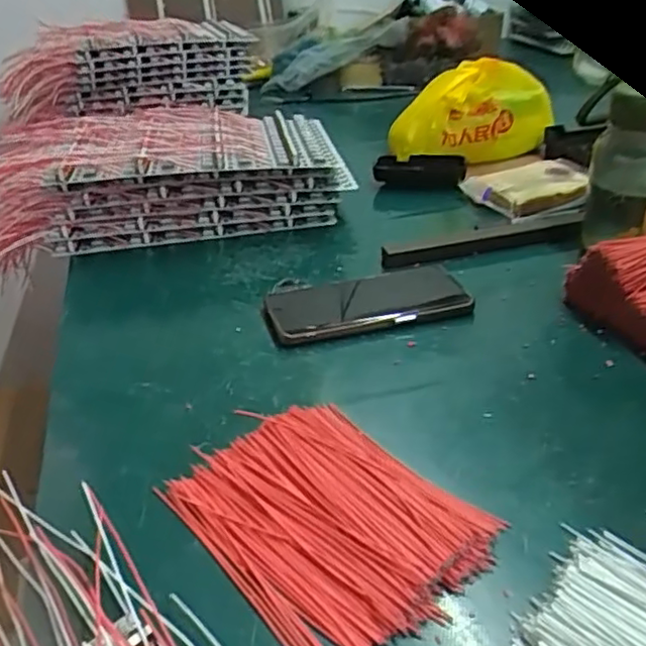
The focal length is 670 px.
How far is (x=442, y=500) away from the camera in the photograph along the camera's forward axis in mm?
356

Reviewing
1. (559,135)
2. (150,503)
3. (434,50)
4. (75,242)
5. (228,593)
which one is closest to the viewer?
(228,593)

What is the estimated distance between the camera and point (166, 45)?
107.4 cm

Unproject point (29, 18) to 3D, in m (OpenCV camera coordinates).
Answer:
(-0.447, -0.464, 1.017)

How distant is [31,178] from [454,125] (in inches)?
18.43

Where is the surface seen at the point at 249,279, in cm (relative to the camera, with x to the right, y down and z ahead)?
(-6.7, -4.0, 61.4)

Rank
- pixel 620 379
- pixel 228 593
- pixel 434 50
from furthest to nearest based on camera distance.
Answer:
pixel 434 50
pixel 620 379
pixel 228 593

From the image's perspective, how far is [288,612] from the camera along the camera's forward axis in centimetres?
30.9

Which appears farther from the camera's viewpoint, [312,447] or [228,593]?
[312,447]

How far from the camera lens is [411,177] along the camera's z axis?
2.523ft

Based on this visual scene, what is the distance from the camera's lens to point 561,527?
13.76 inches

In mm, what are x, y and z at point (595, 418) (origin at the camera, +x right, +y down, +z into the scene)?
(172, 60, 422)

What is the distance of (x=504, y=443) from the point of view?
408 millimetres

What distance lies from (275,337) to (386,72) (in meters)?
0.751

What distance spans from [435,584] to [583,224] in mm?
420

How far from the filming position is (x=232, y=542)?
13.56 inches

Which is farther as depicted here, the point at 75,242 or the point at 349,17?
the point at 349,17

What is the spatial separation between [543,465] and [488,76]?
534 millimetres

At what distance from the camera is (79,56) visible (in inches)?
40.91

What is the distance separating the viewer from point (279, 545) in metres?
0.339

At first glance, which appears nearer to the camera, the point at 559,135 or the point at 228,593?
the point at 228,593

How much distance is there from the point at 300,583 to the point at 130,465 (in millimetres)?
137

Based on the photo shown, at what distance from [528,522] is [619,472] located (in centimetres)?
6.9
